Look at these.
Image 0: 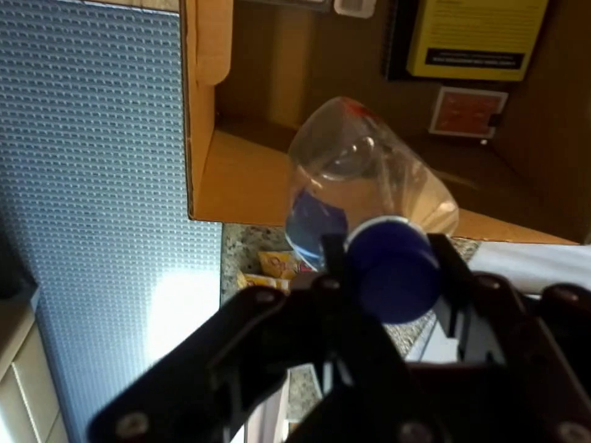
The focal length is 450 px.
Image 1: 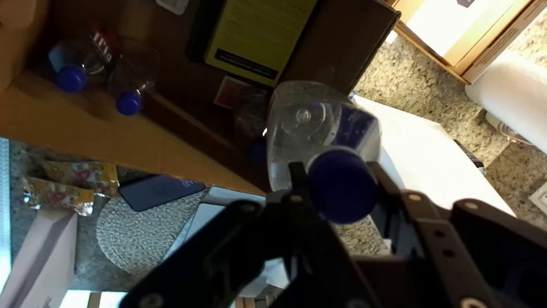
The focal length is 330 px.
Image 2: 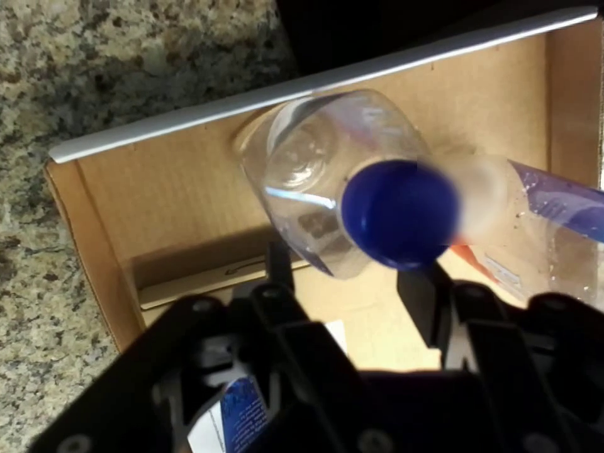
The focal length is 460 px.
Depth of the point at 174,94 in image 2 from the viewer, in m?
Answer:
Looks like 0.28 metres.
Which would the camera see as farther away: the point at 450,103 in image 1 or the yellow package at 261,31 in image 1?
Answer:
The more distant is the point at 450,103 in image 1.
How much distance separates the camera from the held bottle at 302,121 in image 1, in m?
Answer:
0.19 metres.
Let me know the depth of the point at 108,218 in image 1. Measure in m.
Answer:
0.66 metres, roughly.
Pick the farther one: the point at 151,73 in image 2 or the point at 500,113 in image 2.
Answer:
The point at 500,113 in image 2 sits farther back.
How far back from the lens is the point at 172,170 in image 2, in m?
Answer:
Its depth is about 0.29 metres.
